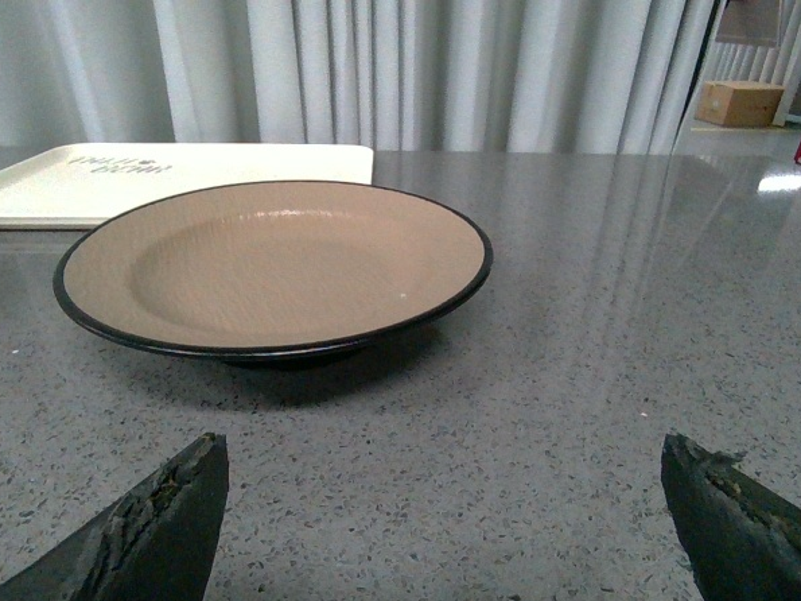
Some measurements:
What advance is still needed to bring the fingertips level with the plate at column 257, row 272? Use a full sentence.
The forward distance from the fingertips along the tool axis to the plate at column 257, row 272 is 223 millimeters.

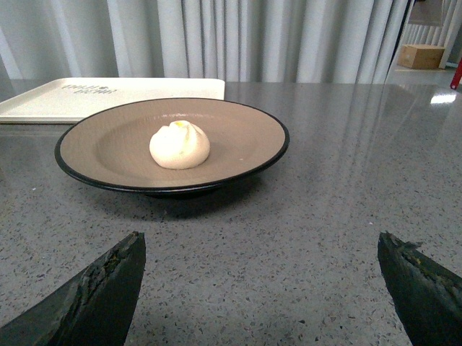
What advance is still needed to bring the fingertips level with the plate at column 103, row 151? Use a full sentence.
The forward distance from the fingertips along the tool axis to the plate at column 103, row 151 is 179 millimeters.

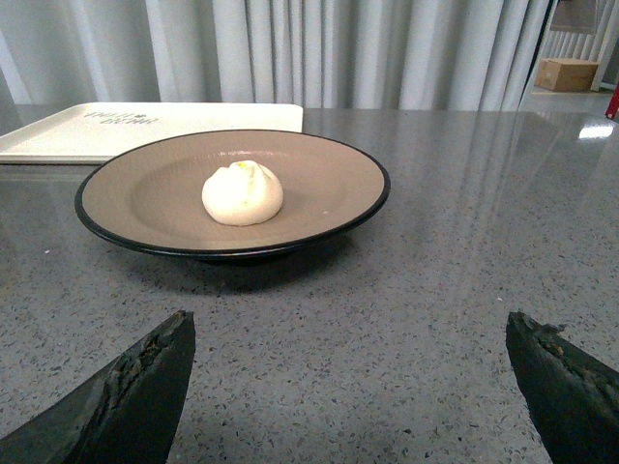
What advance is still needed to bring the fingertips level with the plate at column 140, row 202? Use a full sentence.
The forward distance from the fingertips along the tool axis to the plate at column 140, row 202 is 179 millimeters.

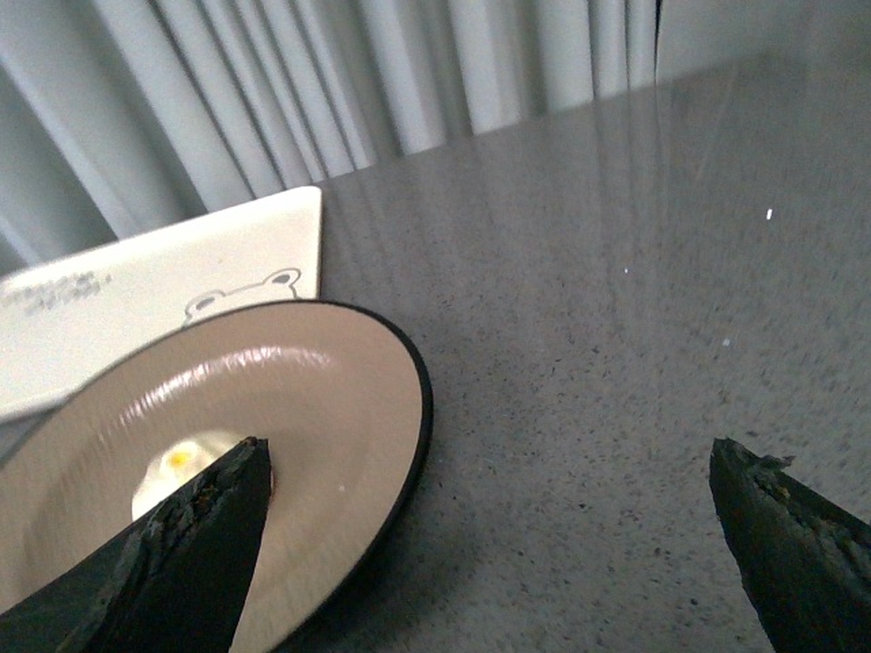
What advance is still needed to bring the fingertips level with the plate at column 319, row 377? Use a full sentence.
The forward distance from the fingertips along the tool axis to the plate at column 319, row 377 is 166 millimeters.

